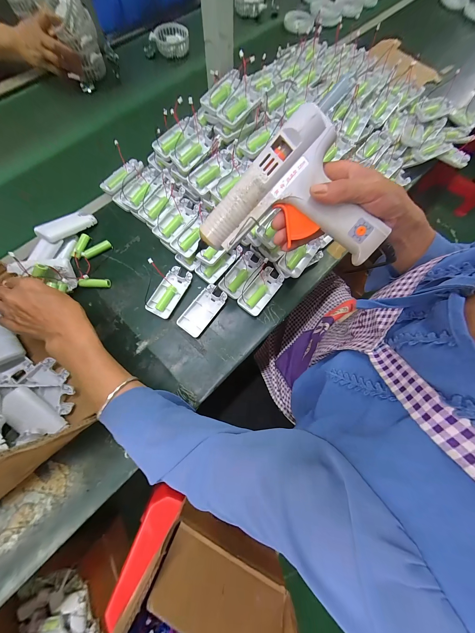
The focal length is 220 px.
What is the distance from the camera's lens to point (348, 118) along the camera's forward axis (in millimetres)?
436

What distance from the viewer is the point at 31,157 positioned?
56.8 cm

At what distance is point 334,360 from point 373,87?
594mm

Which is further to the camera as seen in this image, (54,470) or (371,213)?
(54,470)

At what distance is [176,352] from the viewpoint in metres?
0.370

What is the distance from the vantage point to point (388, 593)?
0.331 ft

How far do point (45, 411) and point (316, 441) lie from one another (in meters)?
0.358

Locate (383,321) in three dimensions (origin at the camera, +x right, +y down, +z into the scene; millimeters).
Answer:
(160, 5, 239)

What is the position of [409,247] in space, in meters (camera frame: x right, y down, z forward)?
(0.216, -0.086, 0.272)

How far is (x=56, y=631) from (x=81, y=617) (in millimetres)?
64

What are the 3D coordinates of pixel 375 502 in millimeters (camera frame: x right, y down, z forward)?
(81, 109, 128)

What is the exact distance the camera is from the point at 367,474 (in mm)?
143

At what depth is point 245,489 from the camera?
0.177 metres

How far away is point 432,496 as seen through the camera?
0.391 ft

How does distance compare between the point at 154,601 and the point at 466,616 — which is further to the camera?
the point at 154,601

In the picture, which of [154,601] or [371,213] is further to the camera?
[154,601]

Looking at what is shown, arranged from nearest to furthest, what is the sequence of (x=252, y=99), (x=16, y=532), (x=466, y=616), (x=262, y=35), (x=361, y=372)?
(x=466, y=616) < (x=361, y=372) < (x=16, y=532) < (x=252, y=99) < (x=262, y=35)

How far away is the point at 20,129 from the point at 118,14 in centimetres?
50.3

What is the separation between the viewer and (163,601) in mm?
305

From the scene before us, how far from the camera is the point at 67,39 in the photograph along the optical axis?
1.608 feet

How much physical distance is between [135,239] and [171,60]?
1.829ft

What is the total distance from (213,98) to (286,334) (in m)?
0.533

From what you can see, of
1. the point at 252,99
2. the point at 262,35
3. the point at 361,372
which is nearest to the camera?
the point at 361,372
